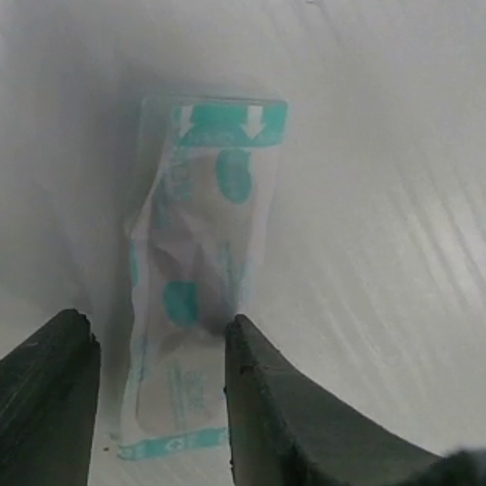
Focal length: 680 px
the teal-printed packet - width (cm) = 3
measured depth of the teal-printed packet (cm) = 14
